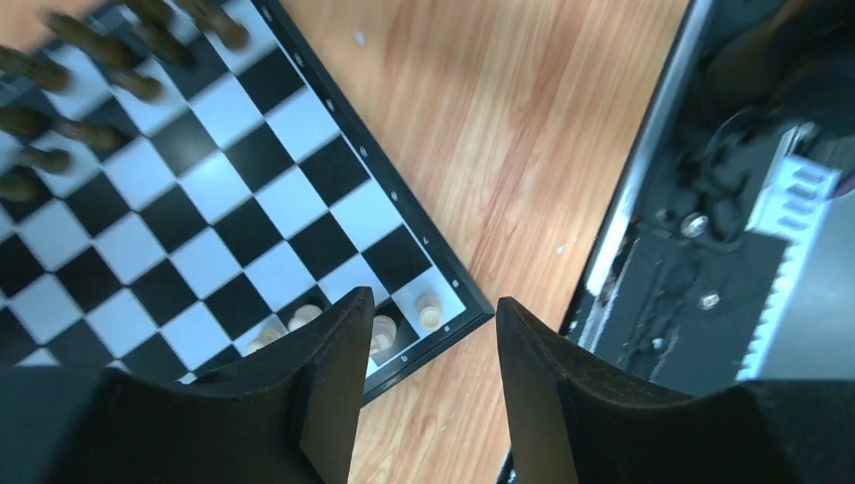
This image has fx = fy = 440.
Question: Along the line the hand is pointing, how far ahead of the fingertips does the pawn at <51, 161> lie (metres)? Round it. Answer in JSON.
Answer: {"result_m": 0.11}

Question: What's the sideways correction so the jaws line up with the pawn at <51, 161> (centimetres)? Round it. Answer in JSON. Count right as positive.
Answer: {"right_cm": -22}

